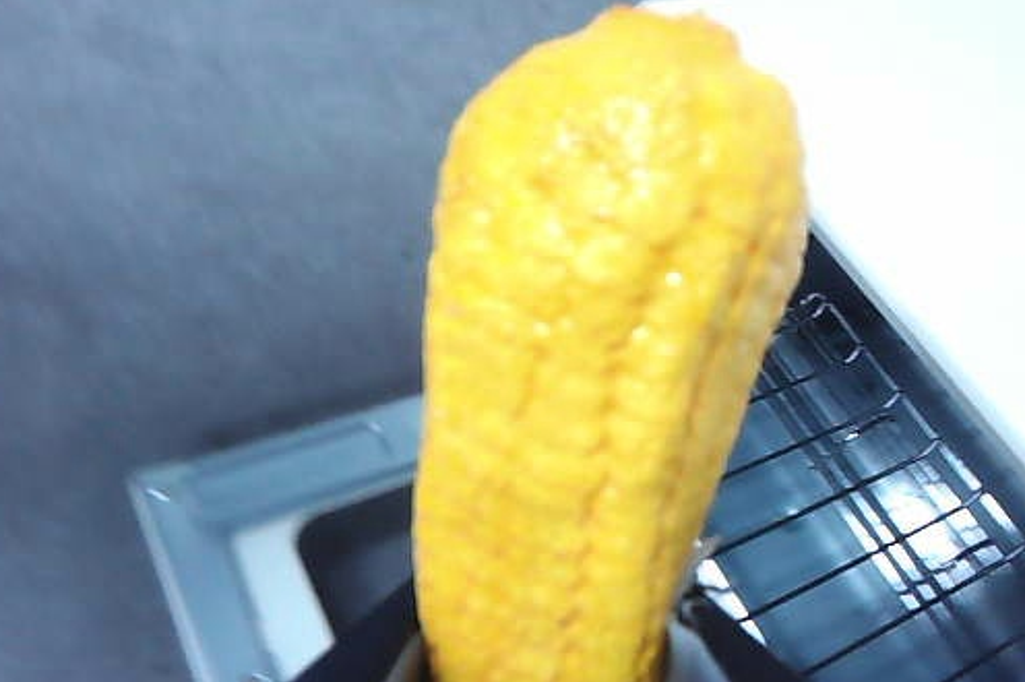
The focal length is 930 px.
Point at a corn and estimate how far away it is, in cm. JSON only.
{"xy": [596, 401], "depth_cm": 8.9}
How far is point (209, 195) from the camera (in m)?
0.459
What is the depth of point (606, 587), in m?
0.096
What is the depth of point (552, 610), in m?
0.097
